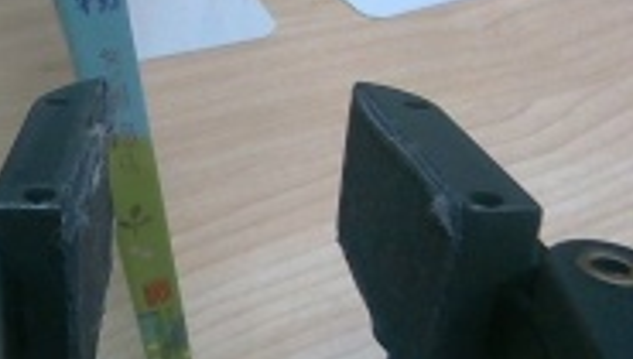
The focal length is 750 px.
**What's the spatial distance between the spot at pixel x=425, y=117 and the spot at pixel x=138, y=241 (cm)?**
From the spot at pixel x=425, y=117 to the spot at pixel x=138, y=241 it is 5.9 centimetres.

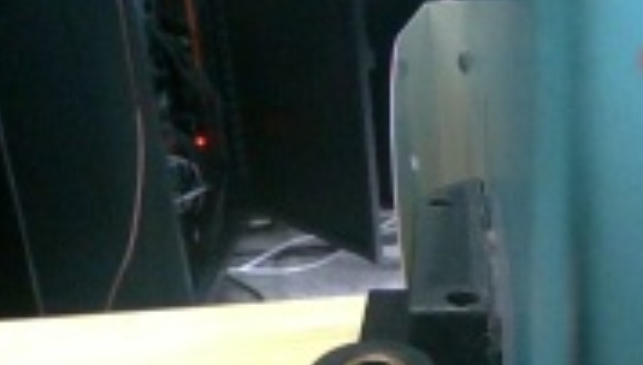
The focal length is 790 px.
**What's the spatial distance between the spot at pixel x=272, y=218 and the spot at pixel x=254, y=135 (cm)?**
From the spot at pixel x=272, y=218 to the spot at pixel x=254, y=135 it is 22.3 centimetres.

